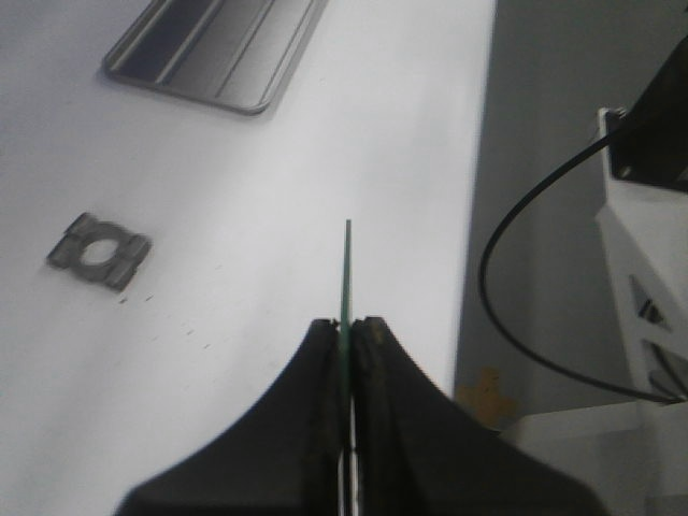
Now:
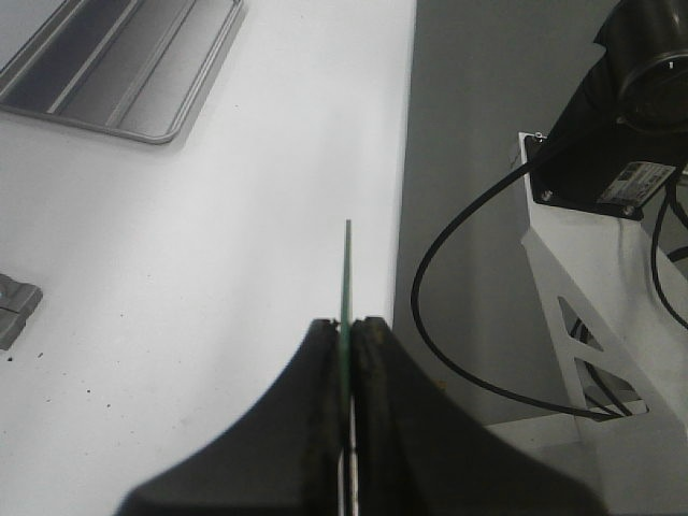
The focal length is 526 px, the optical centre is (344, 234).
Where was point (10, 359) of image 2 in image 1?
[123, 300]
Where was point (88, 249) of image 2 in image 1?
[190, 208]
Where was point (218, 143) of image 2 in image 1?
[304, 115]
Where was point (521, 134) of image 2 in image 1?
[602, 110]
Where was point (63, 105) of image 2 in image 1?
[168, 77]
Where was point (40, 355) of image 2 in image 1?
[149, 298]
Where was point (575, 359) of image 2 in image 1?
[642, 341]
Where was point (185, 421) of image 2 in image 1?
[272, 363]
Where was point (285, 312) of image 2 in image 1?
[362, 274]
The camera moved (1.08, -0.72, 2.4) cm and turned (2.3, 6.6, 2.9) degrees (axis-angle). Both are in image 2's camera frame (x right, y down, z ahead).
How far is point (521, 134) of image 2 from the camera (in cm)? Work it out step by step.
Match in image 1: (602, 110)
Lens distortion: small
Without the rotation = (602, 110) rotated by (-2.3, -6.6, -2.9) degrees = (523, 127)
Shift in y = 127 − 134 = -7 px, too small to triangulate
Estimated depth ≈ 48.9 cm
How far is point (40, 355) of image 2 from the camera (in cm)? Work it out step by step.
Match in image 1: (149, 298)
Lens distortion: small
Without the rotation = (149, 298) rotated by (-2.3, -6.6, -2.9) degrees = (80, 335)
Shift in x = 80 − 40 = 40 px
Pixels from centre = 80 − 344 = -264 px
Depth = (focal length × move right − pixels from centre × move ahead) ÷ shift = (526 × 1.08 − (-264) × 2.4) ÷ 40 = (568.08 − (-633.6)) ÷ 40 = 1201.68 ÷ 40 = 30.0 cm
